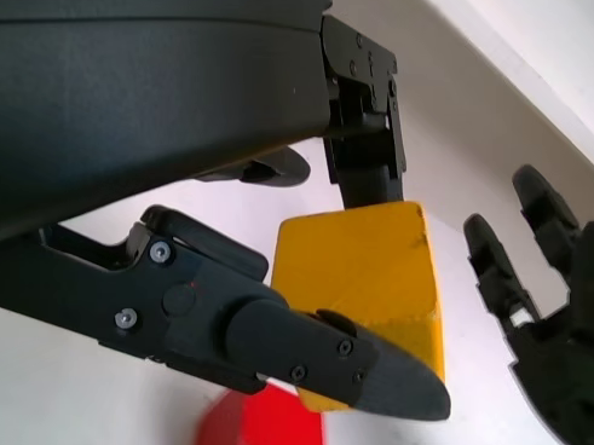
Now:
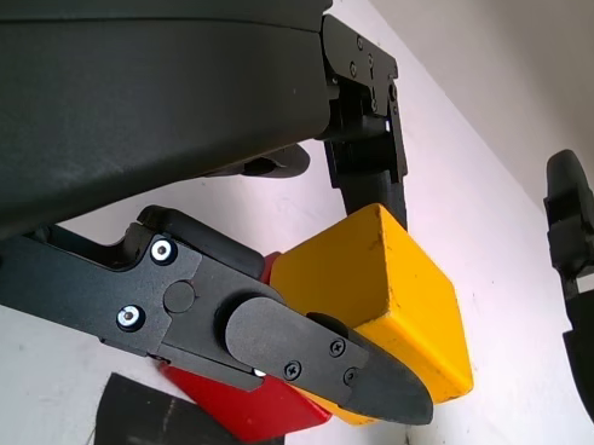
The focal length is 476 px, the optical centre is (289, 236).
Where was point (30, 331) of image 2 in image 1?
out of view
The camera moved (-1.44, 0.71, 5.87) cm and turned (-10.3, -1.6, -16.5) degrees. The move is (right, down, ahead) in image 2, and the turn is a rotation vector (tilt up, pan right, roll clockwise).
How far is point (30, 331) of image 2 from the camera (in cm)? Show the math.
Match in image 1: out of view, so can't triangulate
Estimated depth: about 14.3 cm
